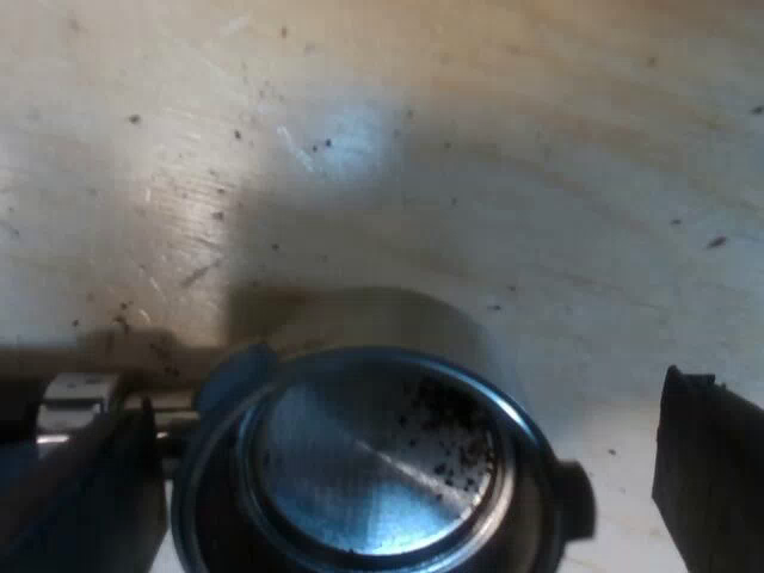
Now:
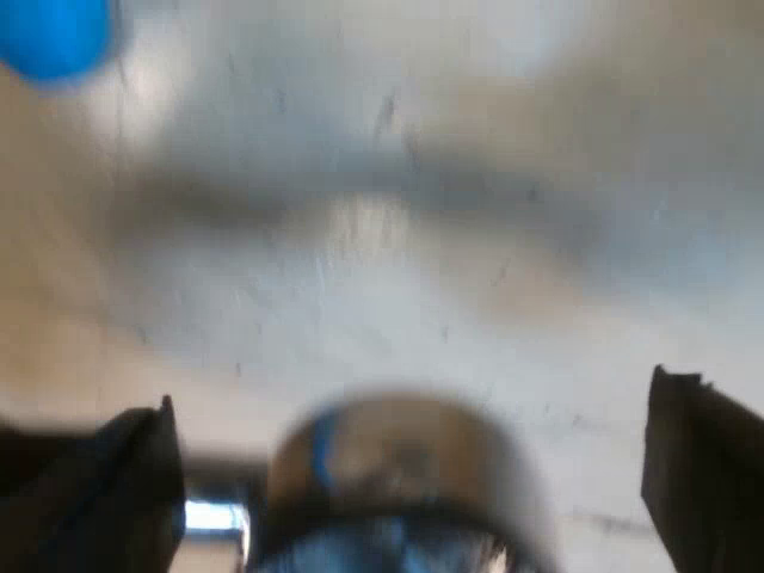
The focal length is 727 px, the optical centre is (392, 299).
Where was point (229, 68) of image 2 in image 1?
out of view
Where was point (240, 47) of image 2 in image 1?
out of view
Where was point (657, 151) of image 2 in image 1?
[558, 345]
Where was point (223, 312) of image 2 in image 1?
out of view
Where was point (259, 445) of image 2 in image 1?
out of view
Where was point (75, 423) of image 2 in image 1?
out of view
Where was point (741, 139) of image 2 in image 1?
[684, 318]
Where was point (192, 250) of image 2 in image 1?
out of view
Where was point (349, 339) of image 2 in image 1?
out of view
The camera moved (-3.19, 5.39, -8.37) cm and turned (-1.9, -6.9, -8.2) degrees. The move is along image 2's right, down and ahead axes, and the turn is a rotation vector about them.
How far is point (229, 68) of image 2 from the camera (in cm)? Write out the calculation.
Same point in image 1: out of view, so can't triangulate
Estimated depth ≈ 24.0 cm
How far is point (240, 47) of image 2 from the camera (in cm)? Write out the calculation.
Same point in image 1: out of view, so can't triangulate
Estimated depth ≈ 23.6 cm
